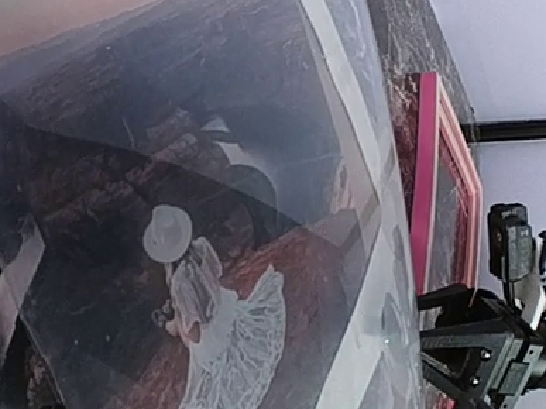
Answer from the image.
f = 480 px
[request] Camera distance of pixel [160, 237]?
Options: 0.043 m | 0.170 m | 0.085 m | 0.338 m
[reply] 0.170 m
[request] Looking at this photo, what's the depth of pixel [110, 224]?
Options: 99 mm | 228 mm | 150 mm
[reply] 150 mm
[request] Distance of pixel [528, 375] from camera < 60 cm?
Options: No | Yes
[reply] Yes
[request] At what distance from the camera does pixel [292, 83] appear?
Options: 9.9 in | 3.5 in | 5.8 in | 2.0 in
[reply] 9.9 in
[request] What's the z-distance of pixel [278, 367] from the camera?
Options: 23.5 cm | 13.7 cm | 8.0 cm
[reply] 23.5 cm
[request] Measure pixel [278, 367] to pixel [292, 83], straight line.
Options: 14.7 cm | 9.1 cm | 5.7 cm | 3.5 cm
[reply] 14.7 cm
